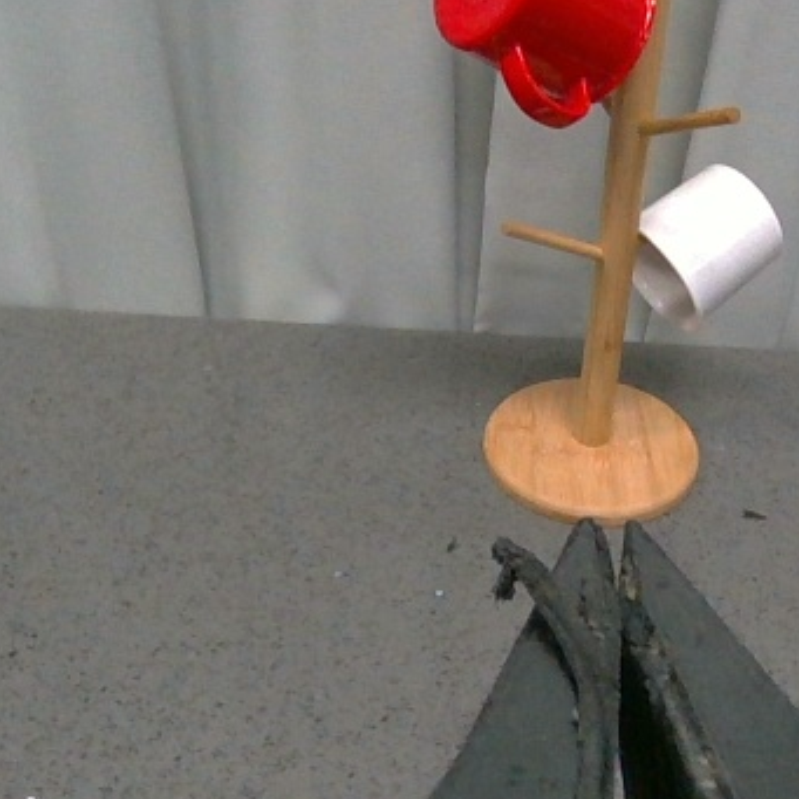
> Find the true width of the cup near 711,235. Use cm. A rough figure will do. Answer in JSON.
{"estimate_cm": 6}
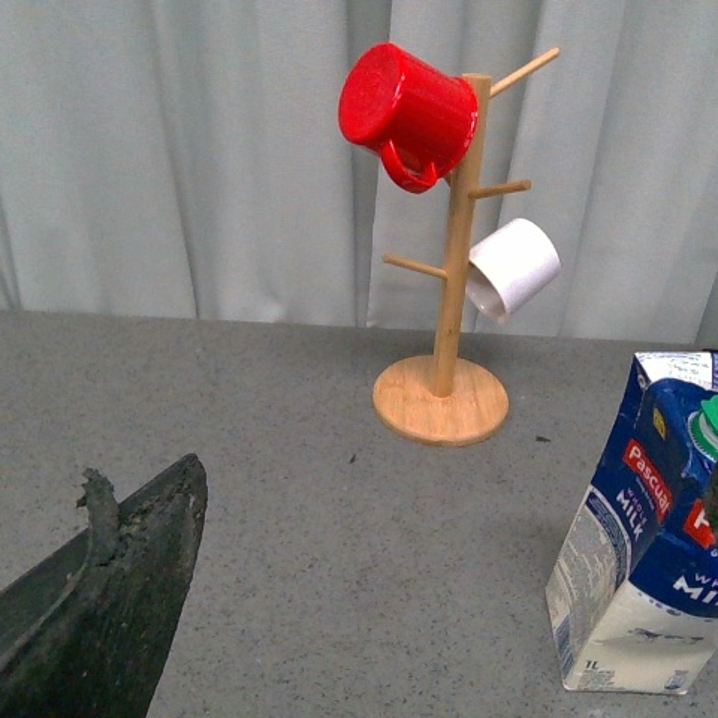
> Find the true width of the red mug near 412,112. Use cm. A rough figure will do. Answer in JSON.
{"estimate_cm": 9}
